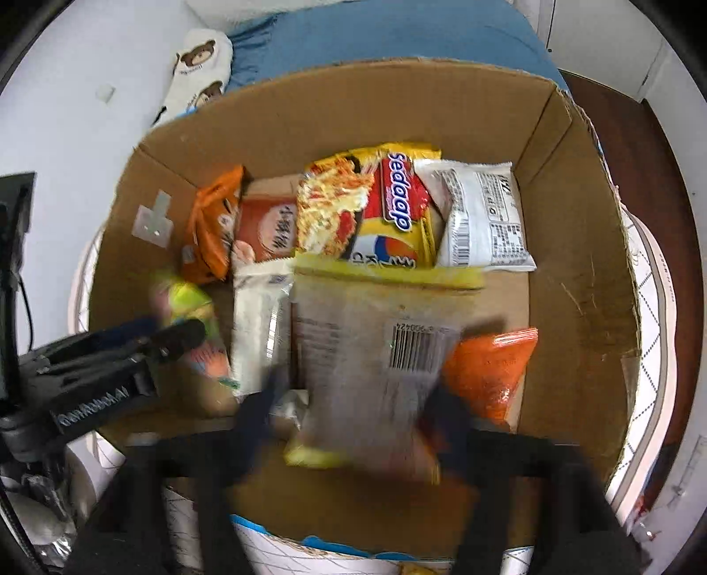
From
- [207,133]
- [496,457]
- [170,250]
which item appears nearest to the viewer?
[496,457]

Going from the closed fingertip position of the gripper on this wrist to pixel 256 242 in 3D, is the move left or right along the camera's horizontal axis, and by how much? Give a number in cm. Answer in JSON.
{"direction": "left", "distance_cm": 8.1}

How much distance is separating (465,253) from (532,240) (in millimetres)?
70

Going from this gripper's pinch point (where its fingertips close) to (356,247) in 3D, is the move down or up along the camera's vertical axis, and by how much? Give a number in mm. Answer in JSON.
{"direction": "up", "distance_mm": 69}

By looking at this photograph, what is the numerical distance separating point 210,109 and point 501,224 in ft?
0.671

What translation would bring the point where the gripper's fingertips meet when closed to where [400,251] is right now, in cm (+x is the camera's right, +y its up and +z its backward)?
(2.8, 6.5, -3.9)

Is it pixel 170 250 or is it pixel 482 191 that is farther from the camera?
pixel 170 250

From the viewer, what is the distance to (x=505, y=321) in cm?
17.6

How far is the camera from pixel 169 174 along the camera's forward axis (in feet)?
0.603

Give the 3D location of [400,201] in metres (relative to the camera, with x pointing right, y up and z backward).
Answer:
(0.031, 0.063, -0.171)

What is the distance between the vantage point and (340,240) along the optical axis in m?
0.176

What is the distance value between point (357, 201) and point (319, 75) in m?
0.089

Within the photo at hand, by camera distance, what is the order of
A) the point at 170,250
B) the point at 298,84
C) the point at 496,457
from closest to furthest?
the point at 496,457 → the point at 298,84 → the point at 170,250

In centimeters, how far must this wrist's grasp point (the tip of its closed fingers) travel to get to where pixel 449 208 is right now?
12.3

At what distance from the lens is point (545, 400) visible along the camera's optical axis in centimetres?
14.4

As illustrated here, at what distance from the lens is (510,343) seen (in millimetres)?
140

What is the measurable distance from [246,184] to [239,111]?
3.72 inches

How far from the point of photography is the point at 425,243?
6.82 inches

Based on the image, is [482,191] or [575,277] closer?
[575,277]

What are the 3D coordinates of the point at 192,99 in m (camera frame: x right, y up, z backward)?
(-0.623, 0.767, -0.704)

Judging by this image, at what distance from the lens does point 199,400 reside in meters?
0.212

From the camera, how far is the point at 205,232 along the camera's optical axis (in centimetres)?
20.7

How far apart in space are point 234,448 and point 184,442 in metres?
0.017

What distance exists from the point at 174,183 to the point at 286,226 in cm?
12.2

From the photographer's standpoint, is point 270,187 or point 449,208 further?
point 270,187

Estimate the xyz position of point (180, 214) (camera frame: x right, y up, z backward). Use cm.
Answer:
(-16.3, 7.8, -21.2)

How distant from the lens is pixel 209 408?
20.9 centimetres
